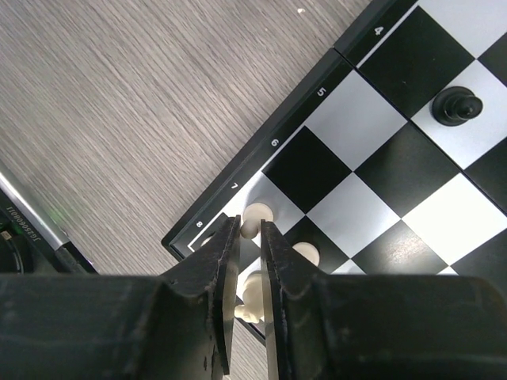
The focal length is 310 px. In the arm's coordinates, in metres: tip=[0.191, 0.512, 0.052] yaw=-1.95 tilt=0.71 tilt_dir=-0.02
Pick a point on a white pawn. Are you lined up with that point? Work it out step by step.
White pawn: pixel (257, 211)
Going straight down, the gripper lands at: (252, 223)
Gap right in the picture ≈ 0.002 m
Gap up in the picture ≈ 0.005 m
Picture right, in the arm's axes = (cos(yaw), sin(yaw)) = (cos(-1.95), sin(-1.95)) = (-0.370, -0.929)
Picture up, in the arm's axes = (-sin(yaw), cos(yaw)) = (0.929, -0.370)
Move = gap right × picture right + gap up × picture up = 0.002 × (-0.370, -0.929) + 0.005 × (0.929, -0.370) = (0.004, -0.004) m
Target = tip + move = (0.191, 0.512) + (0.004, -0.004) = (0.195, 0.508) m
Distance to move = √(0.004² + (-0.004)²) = 0.006 m
Lined up (within 0.02 m)? 0.006 < 0.02, so yes
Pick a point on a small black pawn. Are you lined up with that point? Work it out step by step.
Small black pawn: pixel (456, 106)
Going straight down, the gripper lands at: (252, 223)
Gap right in the picture ≈ 0.080 m
Gap up in the picture ≈ 0.056 m
Picture right, in the arm's axes = (cos(yaw), sin(yaw)) = (cos(-1.95), sin(-1.95)) = (-0.370, -0.929)
Picture up, in the arm's axes = (-sin(yaw), cos(yaw)) = (0.929, -0.370)
Move = gap right × picture right + gap up × picture up = 0.080 × (-0.370, -0.929) + 0.056 × (0.929, -0.370) = (0.022, -0.095) m
Target = tip + move = (0.191, 0.512) + (0.022, -0.095) = (0.213, 0.417) m
Distance to move = √(0.022² + (-0.095)²) = 0.098 m
Lined up (within 0.02 m)? 0.098 ≥ 0.02, so no
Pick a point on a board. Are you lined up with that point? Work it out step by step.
Board: pixel (393, 190)
Going straight down, the gripper lands at: (252, 223)
Gap right in the picture ≈ 0.064 m
Gap up in the picture ≈ 0.020 m
Picture right, in the arm's axes = (cos(yaw), sin(yaw)) = (cos(-1.95), sin(-1.95)) = (-0.370, -0.929)
Picture up, in the arm's axes = (-sin(yaw), cos(yaw)) = (0.929, -0.370)
Move = gap right × picture right + gap up × picture up = 0.064 × (-0.370, -0.929) + 0.020 × (0.929, -0.370) = (-0.005, -0.067) m
Target = tip + move = (0.191, 0.512) + (-0.005, -0.067) = (0.186, 0.445) m
Distance to move = √((-0.005)² + (-0.067)²) = 0.067 m
Lined up (within 0.02 m)? 0.067 ≥ 0.02, so no
